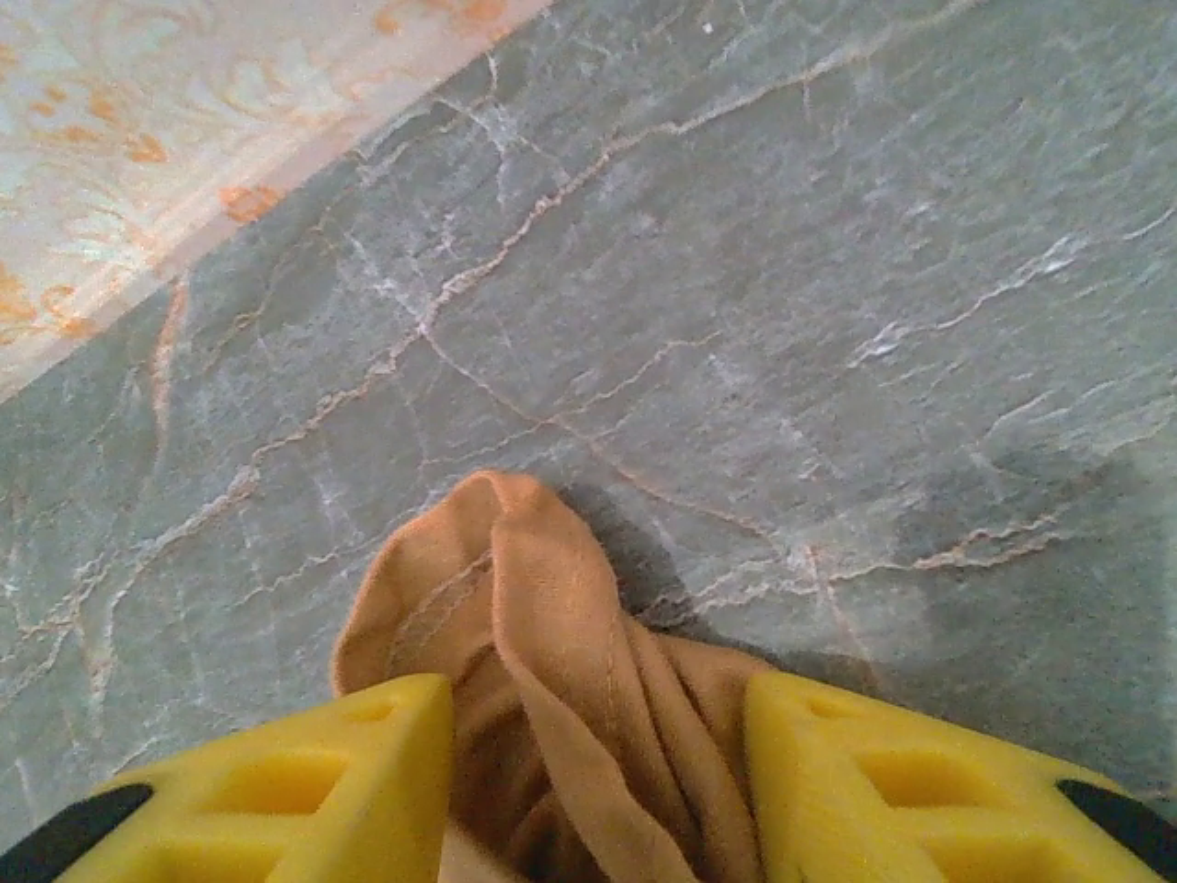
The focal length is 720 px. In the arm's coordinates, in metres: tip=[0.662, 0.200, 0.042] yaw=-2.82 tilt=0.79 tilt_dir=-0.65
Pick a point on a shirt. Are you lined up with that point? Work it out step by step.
Shirt: pixel (534, 607)
Going straight down, the gripper lands at: (598, 706)
Gap right in the picture ≈ -0.009 m
Gap up in the picture ≈ 0.013 m
Picture right, in the arm's axes = (cos(yaw), sin(yaw)) = (cos(-2.82), sin(-2.82)) = (-0.949, -0.316)
Picture up, in the arm's axes = (-sin(yaw), cos(yaw)) = (0.316, -0.949)
Move = gap right * picture right + gap up * picture up = -0.009 * (-0.949, -0.316) + 0.013 * (0.316, -0.949) = (0.013, -0.009) m
New position = tip + move = (0.662, 0.200) + (0.013, -0.009) = (0.675, 0.191) m
Length of the move = sqrt(0.013^2 + (-0.009)^2) = 0.016 m
Lined up (within 0.02 m)? 0.016 < 0.02, so yes
